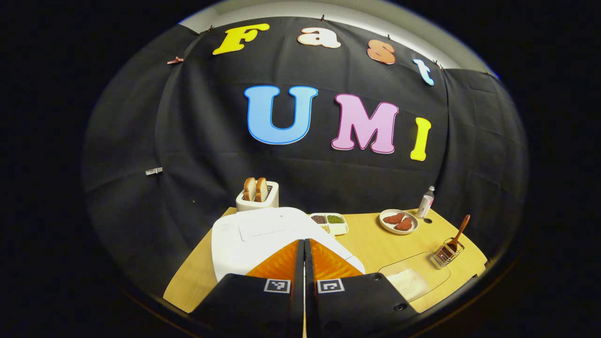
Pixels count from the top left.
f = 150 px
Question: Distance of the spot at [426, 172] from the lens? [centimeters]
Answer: 64.2

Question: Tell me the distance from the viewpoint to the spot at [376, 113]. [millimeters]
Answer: 611

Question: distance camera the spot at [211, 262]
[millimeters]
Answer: 313

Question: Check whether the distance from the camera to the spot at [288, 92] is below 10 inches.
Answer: No.

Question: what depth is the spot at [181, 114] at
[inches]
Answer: 20.0

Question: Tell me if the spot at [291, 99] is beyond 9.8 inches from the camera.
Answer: Yes.

